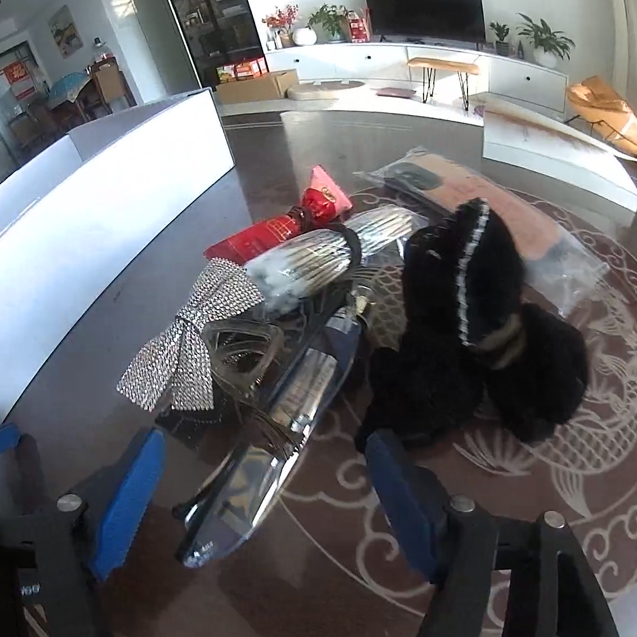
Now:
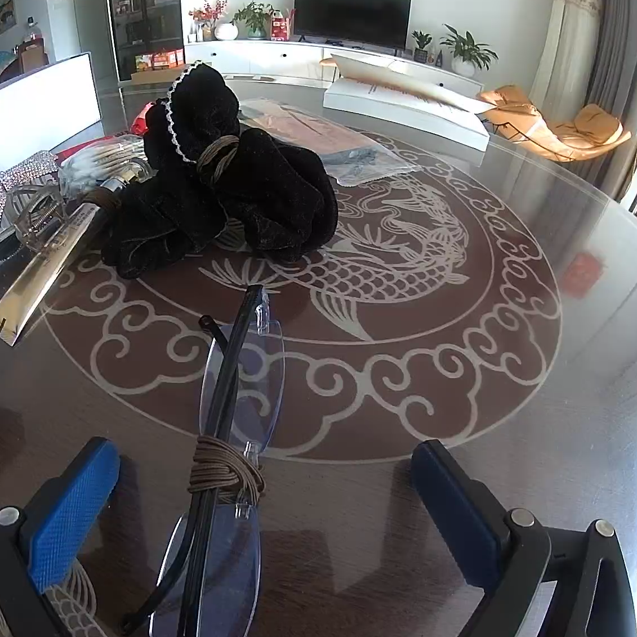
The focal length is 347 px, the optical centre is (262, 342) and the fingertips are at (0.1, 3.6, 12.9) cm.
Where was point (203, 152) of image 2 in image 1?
[489, 339]
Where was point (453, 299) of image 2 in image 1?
out of view
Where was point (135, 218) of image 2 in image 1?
[403, 406]
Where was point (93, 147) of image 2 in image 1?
[282, 249]
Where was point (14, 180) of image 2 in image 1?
[208, 317]
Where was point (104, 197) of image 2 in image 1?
[337, 346]
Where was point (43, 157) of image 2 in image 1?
[234, 276]
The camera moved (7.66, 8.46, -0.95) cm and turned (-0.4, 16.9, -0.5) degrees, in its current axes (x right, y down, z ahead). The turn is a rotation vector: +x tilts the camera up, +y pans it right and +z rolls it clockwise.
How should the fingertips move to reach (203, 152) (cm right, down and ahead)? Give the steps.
Same point in image 1: (489, 339)
Lens distortion: too large to triangulate
Depth ≈ 13.8 cm
Right of the camera ≈ -2.7 cm
Down from the camera ≈ -8.5 cm
From the fingertips = (right, down, depth) - fingertips = (-2.7, -8.5, 13.8) - (0.1, 3.6, 12.9) = (-2.8, -12.1, 0.9) cm
Between the fingers? no
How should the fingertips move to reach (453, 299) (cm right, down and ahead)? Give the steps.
Same point in image 1: out of view, so can't triangulate
Depth ≈ 15.9 cm
Right of the camera ≈ 9.9 cm
Down from the camera ≈ -2.2 cm
From the fingertips = (right, down, depth) - fingertips = (9.9, -2.2, 15.9) - (0.1, 3.6, 12.9) = (9.8, -5.8, 3.0) cm
Between the fingers? no
